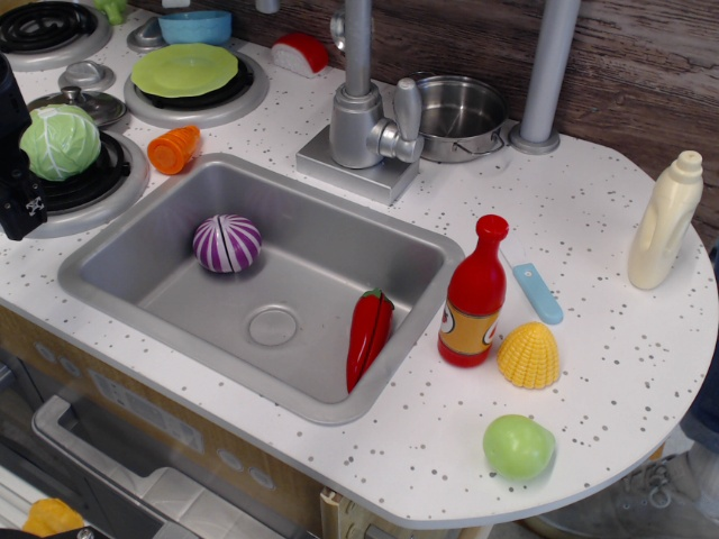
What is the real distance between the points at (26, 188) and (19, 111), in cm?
4.8
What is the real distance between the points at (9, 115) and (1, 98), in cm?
1.3
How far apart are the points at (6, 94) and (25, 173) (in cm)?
4.8
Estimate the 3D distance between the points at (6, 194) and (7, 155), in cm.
2.3
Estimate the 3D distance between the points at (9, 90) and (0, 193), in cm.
6.0
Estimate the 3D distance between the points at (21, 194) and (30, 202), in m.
0.007
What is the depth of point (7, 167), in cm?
39.7
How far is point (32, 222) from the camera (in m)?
0.447
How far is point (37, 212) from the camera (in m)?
0.446
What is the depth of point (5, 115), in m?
0.405
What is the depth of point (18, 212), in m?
0.420
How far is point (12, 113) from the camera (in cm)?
40.9
